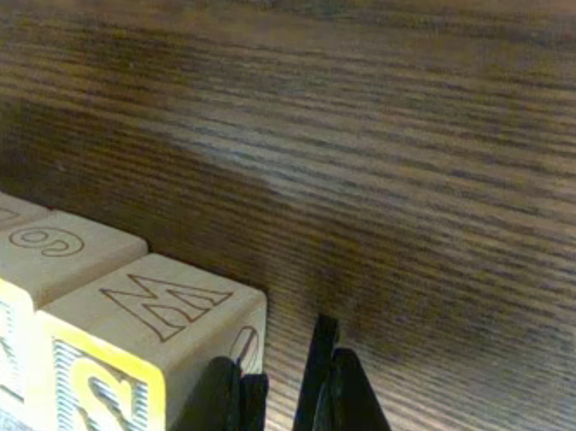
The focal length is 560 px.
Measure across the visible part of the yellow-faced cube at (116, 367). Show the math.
Real size ≈ 4.3 cm
Endpoints: (43, 428), (224, 279)
Size in the image = √((224 − 43)² + (428 − 279)²) = 234 px
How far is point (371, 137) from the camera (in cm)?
9.1
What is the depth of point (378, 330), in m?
0.098
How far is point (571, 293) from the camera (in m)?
0.081
